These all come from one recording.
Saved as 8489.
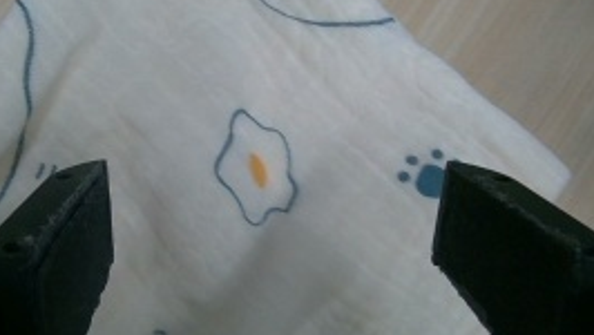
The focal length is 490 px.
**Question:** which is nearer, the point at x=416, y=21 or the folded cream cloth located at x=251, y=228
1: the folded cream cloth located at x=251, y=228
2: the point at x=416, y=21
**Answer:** 1

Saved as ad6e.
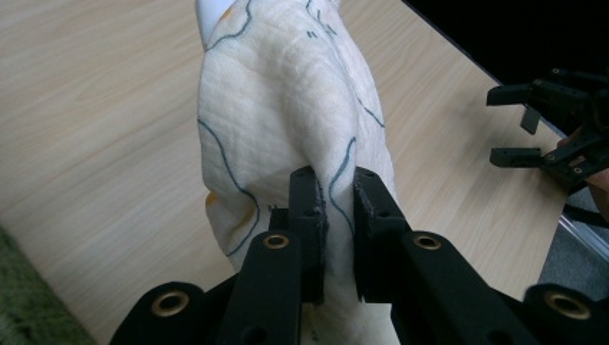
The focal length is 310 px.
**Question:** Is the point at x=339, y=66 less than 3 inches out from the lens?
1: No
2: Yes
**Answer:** 1

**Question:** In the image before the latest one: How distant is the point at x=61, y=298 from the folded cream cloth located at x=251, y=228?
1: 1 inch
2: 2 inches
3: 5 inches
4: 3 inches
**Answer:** 4

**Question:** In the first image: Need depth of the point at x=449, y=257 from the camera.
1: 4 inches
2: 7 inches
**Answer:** 1

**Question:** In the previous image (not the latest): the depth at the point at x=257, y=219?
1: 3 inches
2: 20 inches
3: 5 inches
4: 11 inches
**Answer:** 3

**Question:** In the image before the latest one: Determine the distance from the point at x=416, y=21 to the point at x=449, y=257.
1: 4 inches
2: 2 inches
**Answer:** 1

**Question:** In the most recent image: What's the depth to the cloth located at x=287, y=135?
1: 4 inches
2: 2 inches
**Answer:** 1

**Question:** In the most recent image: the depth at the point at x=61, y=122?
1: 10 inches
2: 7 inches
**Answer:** 1

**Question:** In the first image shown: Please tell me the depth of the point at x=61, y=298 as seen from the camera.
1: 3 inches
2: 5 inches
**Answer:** 1

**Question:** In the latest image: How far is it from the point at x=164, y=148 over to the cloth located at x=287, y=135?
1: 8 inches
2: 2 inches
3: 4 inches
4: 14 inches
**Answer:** 1

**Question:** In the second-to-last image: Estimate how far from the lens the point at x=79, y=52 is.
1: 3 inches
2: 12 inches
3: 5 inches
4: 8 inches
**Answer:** 3

